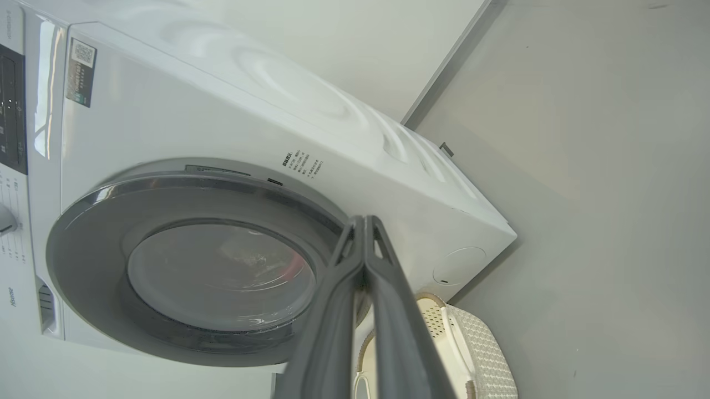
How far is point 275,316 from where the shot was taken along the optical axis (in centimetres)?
52.0

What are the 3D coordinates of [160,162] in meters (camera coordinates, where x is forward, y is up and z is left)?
(0.295, 0.039, 0.211)

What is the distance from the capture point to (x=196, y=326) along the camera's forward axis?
508 mm

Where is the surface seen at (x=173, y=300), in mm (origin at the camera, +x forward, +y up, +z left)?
(476, -183, 318)

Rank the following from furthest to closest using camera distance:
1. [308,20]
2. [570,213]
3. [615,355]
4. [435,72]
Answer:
1. [435,72]
2. [308,20]
3. [570,213]
4. [615,355]

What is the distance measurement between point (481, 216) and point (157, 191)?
42.1 cm

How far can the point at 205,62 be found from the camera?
28.2cm

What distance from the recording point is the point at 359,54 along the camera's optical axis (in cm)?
76.3

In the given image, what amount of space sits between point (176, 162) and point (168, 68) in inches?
3.82

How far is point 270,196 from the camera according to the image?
303 millimetres

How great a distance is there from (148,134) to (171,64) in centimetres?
7.7

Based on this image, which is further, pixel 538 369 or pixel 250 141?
pixel 538 369

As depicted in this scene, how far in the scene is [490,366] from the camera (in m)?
0.388

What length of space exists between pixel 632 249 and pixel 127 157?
2.106 ft

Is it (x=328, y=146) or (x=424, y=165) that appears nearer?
(x=328, y=146)

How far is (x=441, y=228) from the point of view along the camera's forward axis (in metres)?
0.400

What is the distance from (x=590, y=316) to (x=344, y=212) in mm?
377

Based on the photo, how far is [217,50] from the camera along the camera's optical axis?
32.2 cm

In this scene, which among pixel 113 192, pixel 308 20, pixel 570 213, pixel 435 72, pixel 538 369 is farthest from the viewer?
pixel 435 72

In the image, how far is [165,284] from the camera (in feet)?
1.484

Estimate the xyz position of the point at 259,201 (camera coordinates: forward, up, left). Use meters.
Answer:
(0.310, -0.004, 0.107)

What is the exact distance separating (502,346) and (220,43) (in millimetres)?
628

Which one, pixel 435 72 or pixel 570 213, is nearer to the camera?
pixel 570 213
